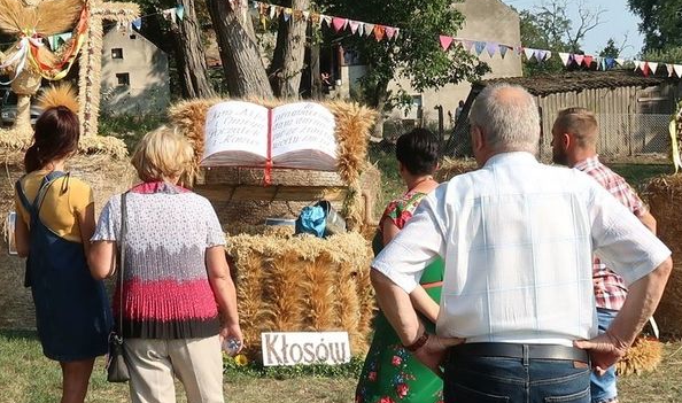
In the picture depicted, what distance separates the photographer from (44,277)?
4.95 m

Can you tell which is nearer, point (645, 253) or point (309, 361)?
point (645, 253)

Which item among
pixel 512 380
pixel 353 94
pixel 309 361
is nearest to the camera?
pixel 512 380

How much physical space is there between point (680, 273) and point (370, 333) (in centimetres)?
226

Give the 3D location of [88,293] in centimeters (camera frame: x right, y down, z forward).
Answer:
(-107, 39, 494)

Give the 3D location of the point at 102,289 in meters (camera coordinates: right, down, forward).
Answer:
(-1.02, 0.38, 4.97)

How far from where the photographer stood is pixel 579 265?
9.84 ft

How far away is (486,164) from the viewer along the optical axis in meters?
3.12

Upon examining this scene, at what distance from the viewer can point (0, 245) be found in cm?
865

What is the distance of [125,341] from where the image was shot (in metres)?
4.62

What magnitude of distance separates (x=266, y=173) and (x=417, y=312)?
17.6 ft

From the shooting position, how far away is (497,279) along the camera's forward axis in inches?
116

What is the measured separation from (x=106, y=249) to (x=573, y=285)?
7.32ft

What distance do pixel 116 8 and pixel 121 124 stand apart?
894 inches

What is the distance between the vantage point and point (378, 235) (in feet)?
15.7

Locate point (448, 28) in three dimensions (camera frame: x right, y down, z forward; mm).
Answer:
(3050, -4905, 33067)

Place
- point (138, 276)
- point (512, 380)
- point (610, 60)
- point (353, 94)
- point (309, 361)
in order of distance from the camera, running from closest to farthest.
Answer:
point (512, 380)
point (138, 276)
point (309, 361)
point (610, 60)
point (353, 94)

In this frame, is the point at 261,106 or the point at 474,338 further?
the point at 261,106

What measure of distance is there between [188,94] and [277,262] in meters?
10.5

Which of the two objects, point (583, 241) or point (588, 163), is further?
point (588, 163)

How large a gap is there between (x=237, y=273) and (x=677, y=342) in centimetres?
317

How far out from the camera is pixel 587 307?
3.02 meters

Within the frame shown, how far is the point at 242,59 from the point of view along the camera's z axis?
14636 mm
